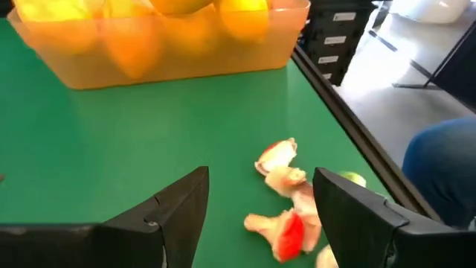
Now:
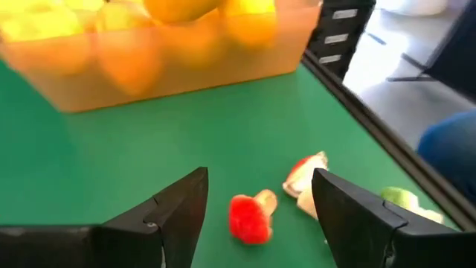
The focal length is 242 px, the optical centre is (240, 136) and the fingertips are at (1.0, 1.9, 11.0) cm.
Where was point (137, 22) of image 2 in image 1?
[140, 11]
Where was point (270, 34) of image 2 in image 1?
[261, 31]
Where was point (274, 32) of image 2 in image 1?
[266, 29]
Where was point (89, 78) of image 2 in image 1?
[95, 59]
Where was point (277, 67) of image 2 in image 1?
[268, 62]
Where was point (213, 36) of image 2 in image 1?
[208, 30]
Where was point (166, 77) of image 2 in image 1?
[165, 63]
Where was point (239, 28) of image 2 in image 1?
[232, 23]
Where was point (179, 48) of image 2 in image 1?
[177, 37]
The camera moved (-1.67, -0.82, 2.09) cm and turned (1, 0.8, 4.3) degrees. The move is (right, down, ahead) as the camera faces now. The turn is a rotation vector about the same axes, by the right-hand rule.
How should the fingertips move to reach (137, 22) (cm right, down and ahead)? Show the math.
Match in image 1: (140, 11)
Lens distortion: small
With the camera's turn undone = (140, 11) rotated by (-1, -0.8, -4.3) degrees = (128, 23)
Shift in x = 128 - 137 = -9 px, too small to triangulate
Estimated depth ~ 18.5 cm
Right of the camera ~ -8.0 cm
Down from the camera ~ -8.8 cm
Offset = (right, down, depth) - fingertips = (-8.0, -8.8, 18.5) - (1.0, 1.9, 11.0) = (-9.0, -10.7, 7.5) cm
Would the fingertips close on that exact spot? no
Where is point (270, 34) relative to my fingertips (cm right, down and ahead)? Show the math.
Match in image 1: (261, 31)
Lens distortion: small
With the camera's turn undone = (261, 31) rotated by (-1, -0.8, -4.3) degrees = (250, 35)
Shift in x = 250 - 270 = -20 px
Pixels from centre = 250 - 240 = 10 px
Depth = (focal length * move right - pixels from centre * move ahead) / shift = (242 * (-1.67) - 10 * 2.09) / (-20) = (-404.14 - 20.9) / (-20) = -425.04 / (-20) = 21.3 cm
Right of the camera = (x - centre x) * depth / focal length = (270 - 240) * 21.3 / 242 = 2.6 cm
Down from the camera = (y - centre y) * depth / focal length = (34 - 136) * 21.3 / 242 = -9.0 cm
Offset = (right, down, depth) - fingertips = (2.6, -9.0, 21.3) - (1.0, 1.9, 11.0) = (1.6, -10.9, 10.3) cm
Would the fingertips close on that exact spot? no
